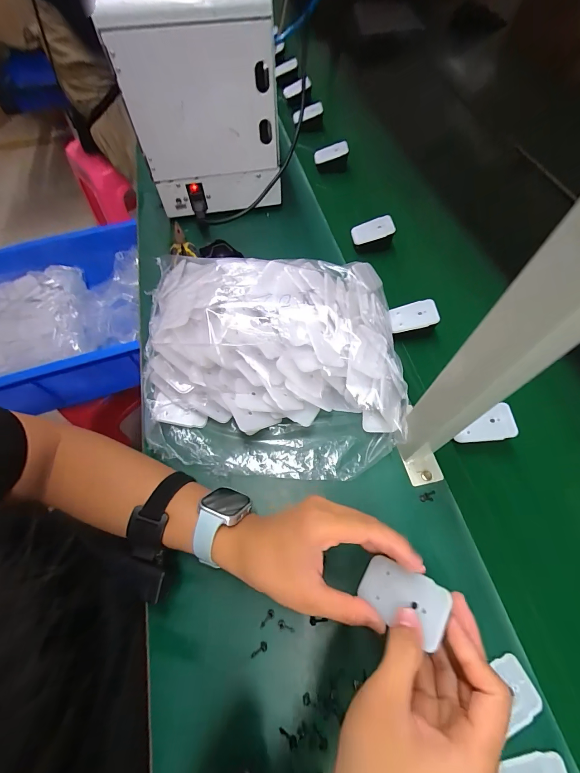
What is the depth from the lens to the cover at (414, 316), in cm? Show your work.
Opposite edges: (390, 323), (438, 311)
Actual span parallel to the image plane ≈ 7.0 cm
Span in pixels = √((438 - 390)² + (323 - 311)²) = 49 px
Focal length ≈ 330 px
Distance from the camera = focal length × actual span / span in pixels = 330 × 7.0 / 49 = 47.1 cm
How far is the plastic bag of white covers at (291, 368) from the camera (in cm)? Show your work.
Opposite edges: (142, 384), (408, 386)
Actual span parallel to the image plane ≈ 33.5 cm
Span in pixels = √((408 - 142)² + (386 - 384)²) = 266 px
Distance from the camera = focal length × actual span / span in pixels = 330 × 33.5 / 266 = 41.6 cm
